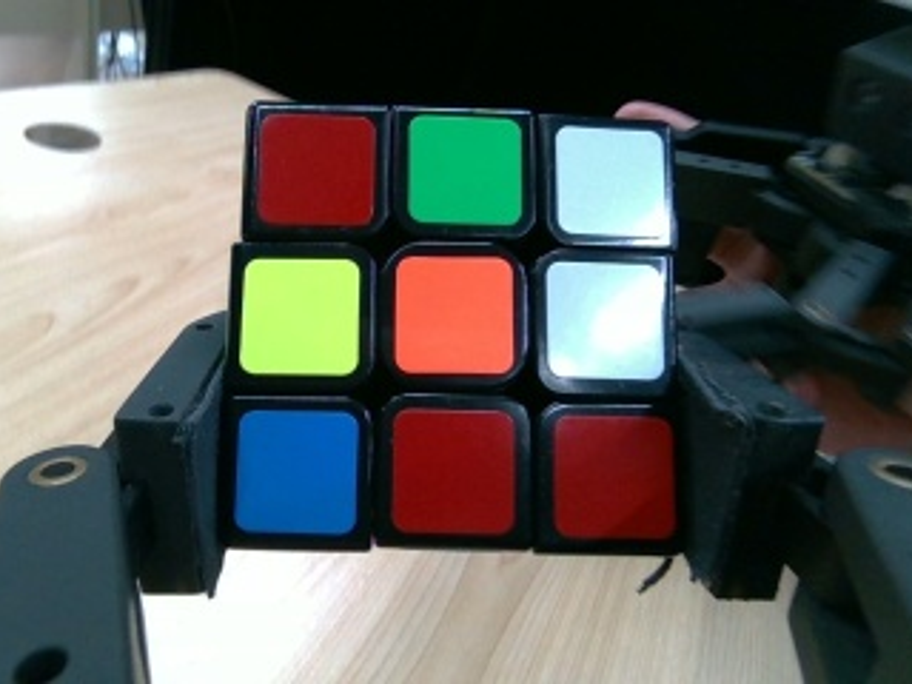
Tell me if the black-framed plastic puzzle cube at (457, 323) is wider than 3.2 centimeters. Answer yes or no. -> Yes
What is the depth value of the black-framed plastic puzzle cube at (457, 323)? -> Approx. 3.3 inches
